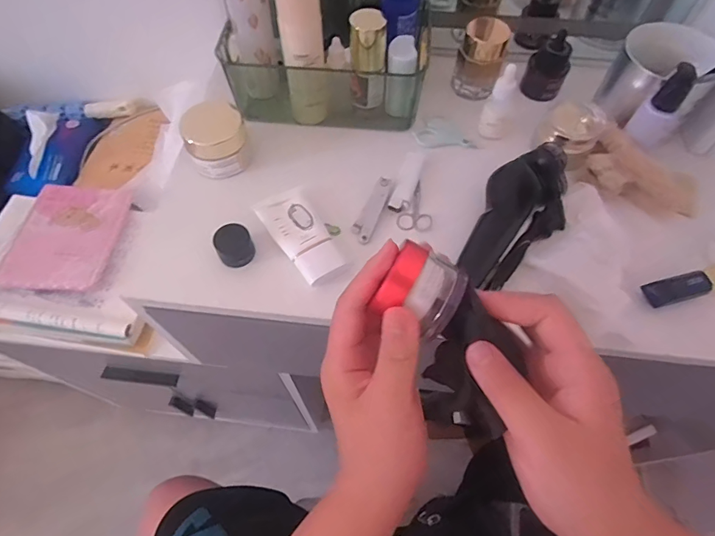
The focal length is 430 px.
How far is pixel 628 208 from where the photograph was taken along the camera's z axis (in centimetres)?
43.9

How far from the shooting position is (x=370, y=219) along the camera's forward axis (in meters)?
0.427

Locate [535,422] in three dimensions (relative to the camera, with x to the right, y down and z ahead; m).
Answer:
(0.091, 0.079, 0.220)

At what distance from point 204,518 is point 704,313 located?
23.56 inches

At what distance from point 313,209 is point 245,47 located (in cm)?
19.9

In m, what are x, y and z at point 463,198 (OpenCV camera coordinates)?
(0.109, -0.071, 0.440)

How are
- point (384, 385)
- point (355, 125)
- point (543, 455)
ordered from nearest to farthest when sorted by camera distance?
1. point (543, 455)
2. point (384, 385)
3. point (355, 125)

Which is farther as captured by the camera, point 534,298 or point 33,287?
point 33,287

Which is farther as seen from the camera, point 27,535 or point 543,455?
point 27,535

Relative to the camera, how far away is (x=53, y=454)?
1060 mm

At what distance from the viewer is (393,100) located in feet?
1.524

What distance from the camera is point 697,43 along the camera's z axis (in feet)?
1.467

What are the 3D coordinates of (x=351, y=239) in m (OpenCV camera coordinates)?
(-0.006, -0.028, 0.420)

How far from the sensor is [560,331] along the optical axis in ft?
0.788

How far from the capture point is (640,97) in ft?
1.468

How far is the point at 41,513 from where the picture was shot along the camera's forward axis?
1.014m

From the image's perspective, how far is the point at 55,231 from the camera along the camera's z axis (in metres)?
0.589

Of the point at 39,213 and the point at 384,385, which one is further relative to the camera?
the point at 39,213

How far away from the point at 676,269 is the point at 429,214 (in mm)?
241

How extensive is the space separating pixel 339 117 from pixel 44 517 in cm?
116.2

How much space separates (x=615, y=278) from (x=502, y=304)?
0.193 meters

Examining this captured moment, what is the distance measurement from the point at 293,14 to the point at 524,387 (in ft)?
1.220

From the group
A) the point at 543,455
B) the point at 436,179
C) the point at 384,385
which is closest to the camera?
the point at 543,455
